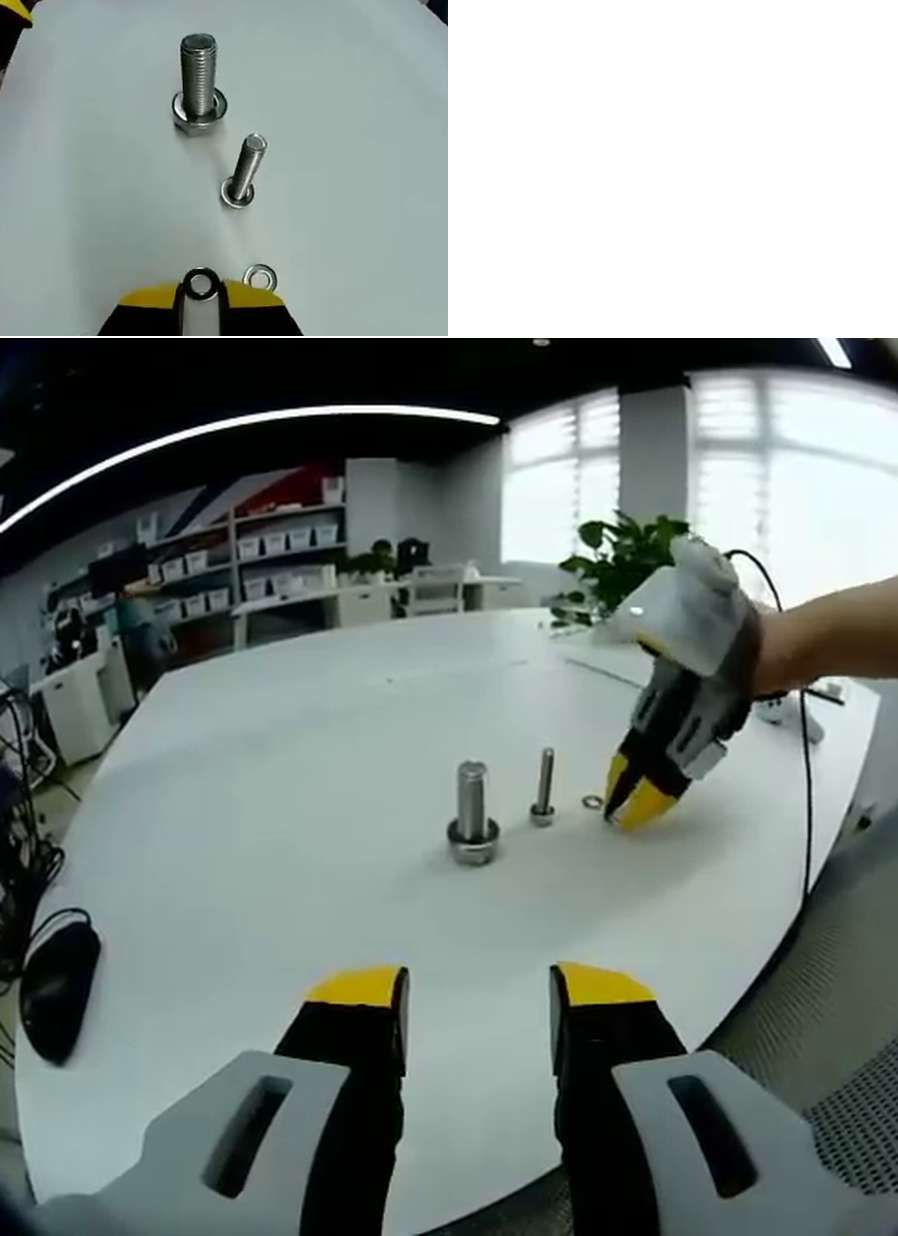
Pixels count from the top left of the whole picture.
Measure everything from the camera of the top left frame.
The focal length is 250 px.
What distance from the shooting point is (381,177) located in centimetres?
17.2

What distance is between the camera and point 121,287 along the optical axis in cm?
12.0

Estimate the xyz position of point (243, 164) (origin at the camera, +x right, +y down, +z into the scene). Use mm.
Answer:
(9, -2, 112)

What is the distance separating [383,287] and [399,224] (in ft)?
0.17

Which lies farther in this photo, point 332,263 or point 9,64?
point 9,64

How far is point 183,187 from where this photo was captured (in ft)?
0.50

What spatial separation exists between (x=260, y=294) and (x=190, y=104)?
114 mm

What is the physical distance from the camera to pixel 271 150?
17.1 centimetres

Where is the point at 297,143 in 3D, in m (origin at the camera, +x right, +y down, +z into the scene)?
(0.054, -0.018, 0.176)

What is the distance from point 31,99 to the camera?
17.7cm

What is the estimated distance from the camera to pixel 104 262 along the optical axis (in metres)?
0.12

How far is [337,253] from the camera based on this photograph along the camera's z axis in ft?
0.47

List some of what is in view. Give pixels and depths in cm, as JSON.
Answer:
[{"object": "white desk", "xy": [365, 128], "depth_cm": 19.3}, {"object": "slim threaded stud", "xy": [244, 169], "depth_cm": 11.4}, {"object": "small washer", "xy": [202, 285], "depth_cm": 12.4}, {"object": "thicker bolt", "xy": [197, 80], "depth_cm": 13.3}]

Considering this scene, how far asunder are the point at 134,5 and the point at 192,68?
0.23 metres

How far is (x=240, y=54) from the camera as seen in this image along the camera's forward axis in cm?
21.8

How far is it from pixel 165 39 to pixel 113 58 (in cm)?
5.5

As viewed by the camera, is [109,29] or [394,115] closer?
[394,115]
